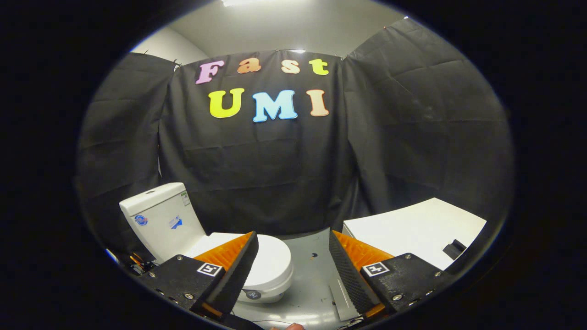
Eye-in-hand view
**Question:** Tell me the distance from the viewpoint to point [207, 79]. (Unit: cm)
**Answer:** 96.3 cm

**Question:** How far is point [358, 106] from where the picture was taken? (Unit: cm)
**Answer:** 93.7 cm

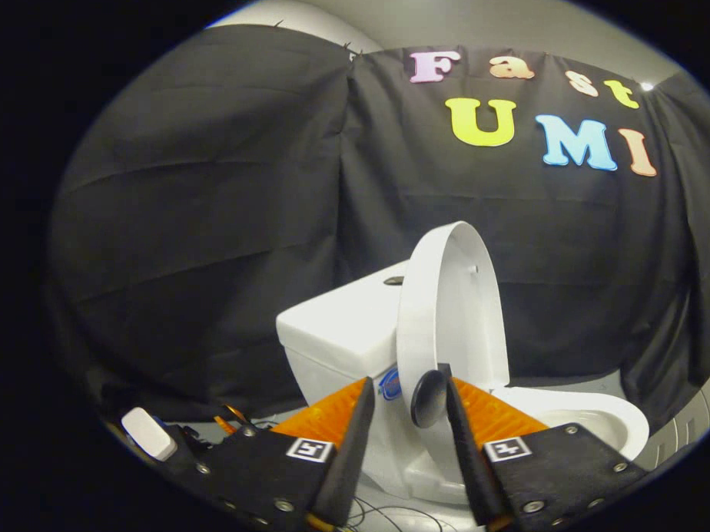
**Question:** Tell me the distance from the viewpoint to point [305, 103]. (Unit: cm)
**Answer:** 88.6 cm

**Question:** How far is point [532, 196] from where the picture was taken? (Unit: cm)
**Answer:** 76.5 cm

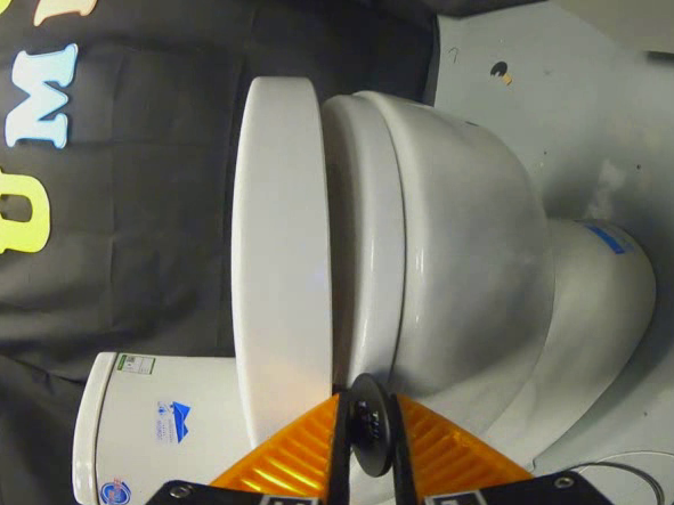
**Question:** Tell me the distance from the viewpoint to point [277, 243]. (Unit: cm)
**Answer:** 12.2 cm

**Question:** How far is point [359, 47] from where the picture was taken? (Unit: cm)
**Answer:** 84.9 cm

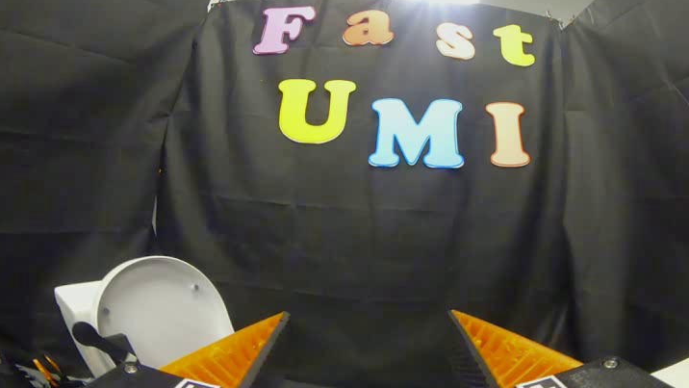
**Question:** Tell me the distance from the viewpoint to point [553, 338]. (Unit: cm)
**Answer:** 76.7 cm

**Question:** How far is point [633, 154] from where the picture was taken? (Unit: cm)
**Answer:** 61.3 cm

